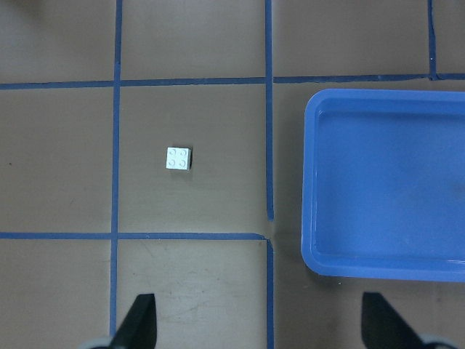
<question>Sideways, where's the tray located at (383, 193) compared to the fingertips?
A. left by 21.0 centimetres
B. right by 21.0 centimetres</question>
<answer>B.</answer>
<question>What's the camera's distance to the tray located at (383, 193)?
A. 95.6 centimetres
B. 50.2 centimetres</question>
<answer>B.</answer>
